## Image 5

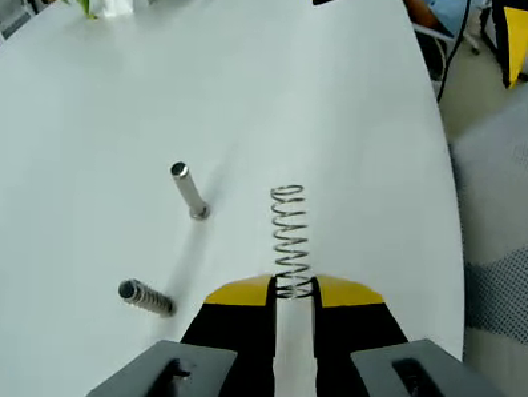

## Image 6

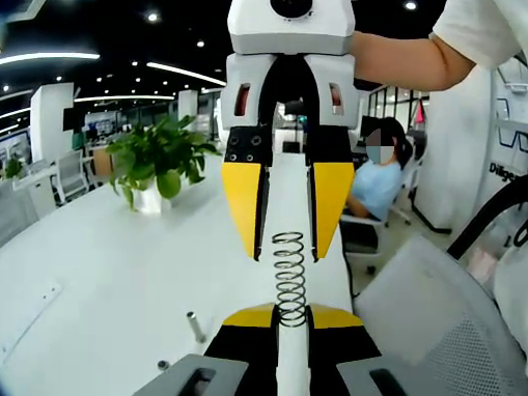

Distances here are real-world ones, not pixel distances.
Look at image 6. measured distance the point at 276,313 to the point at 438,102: 298.5 centimetres
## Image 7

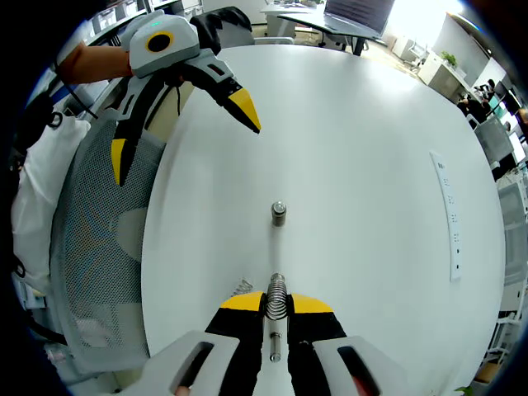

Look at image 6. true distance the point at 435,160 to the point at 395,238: 109.7 centimetres
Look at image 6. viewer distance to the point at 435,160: 197.1 centimetres
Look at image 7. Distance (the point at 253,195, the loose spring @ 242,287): 12.3 centimetres
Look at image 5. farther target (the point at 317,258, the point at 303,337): the point at 317,258
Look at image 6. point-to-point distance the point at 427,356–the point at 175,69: 617.4 centimetres
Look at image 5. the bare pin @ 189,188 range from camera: 18.5 centimetres
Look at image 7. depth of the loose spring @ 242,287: 20.4 centimetres
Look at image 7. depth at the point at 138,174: 24.4 centimetres
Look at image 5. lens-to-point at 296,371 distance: 16.2 centimetres
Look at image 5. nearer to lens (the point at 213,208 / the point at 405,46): the point at 213,208
